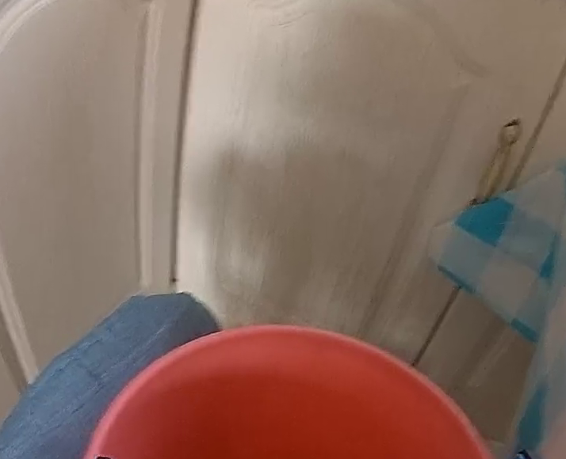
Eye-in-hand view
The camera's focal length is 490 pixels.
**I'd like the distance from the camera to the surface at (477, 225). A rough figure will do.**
0.51m

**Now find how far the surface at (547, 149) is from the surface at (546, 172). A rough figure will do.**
0.03m

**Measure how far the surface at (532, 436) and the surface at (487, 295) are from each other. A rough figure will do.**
0.29m

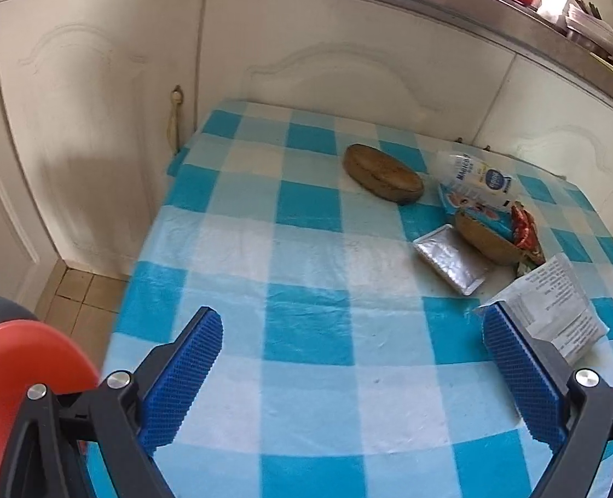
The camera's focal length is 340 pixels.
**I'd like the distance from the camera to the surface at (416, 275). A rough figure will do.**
0.26m

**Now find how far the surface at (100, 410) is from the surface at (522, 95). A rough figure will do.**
0.53m

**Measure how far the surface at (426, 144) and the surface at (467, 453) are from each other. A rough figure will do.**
0.37m

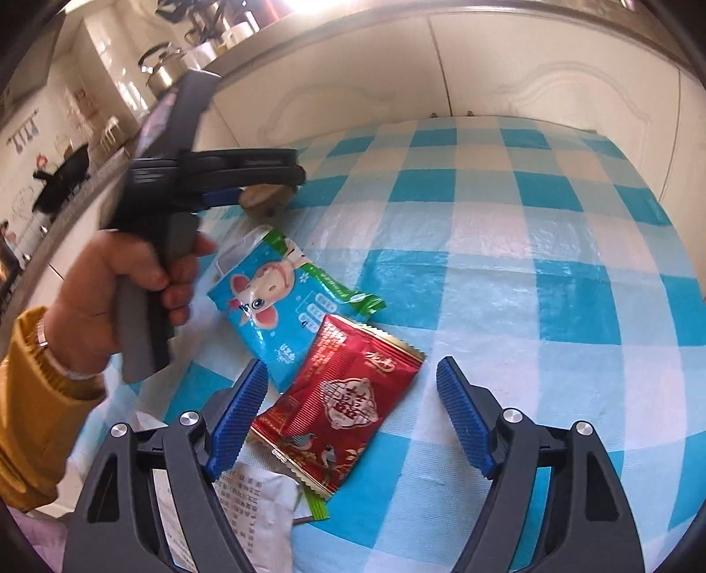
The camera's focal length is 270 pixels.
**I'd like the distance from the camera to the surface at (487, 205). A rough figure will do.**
0.18m

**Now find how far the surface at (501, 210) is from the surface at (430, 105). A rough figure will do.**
0.24m

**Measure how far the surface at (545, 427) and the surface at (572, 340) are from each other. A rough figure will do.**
0.06m

